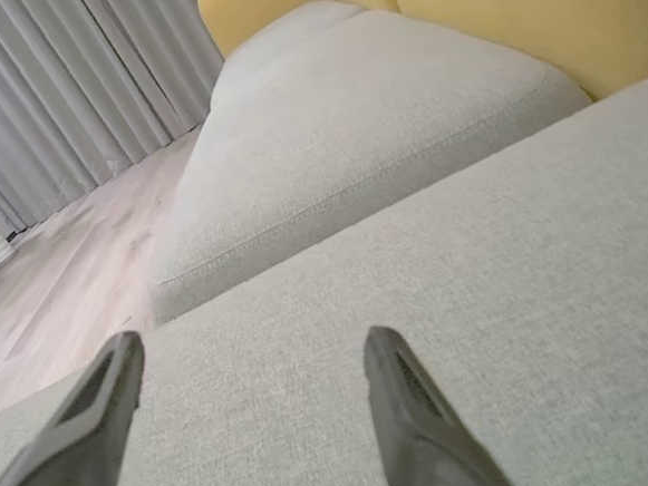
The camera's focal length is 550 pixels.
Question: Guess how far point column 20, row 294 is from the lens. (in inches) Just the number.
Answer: 92.1

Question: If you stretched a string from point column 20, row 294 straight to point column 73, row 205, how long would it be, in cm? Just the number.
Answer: 133.5

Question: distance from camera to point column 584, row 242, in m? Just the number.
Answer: 0.287

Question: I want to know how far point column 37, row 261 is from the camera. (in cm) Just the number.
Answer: 276.7

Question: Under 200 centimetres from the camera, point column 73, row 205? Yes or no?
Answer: no

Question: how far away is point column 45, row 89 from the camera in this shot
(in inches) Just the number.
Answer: 137.7

